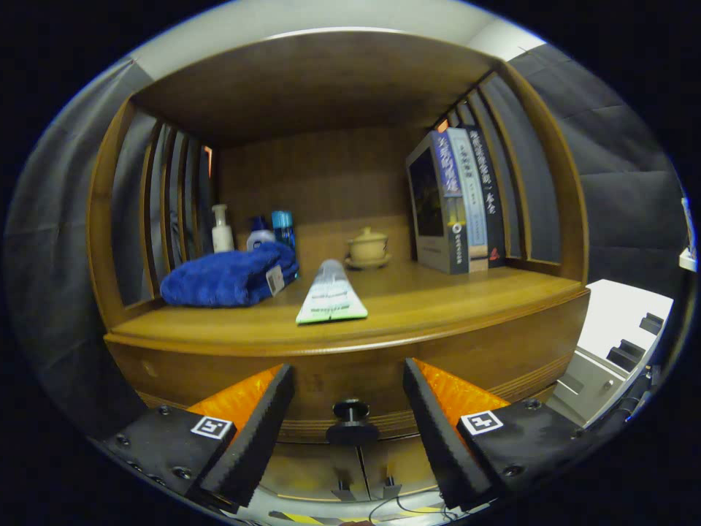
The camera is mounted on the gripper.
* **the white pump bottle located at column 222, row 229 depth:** 45.4 cm
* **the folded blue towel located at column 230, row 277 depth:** 25.8 cm
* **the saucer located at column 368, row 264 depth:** 43.7 cm
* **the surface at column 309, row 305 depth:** 21.8 cm
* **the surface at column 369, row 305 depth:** 22.9 cm
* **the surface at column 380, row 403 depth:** 14.5 cm
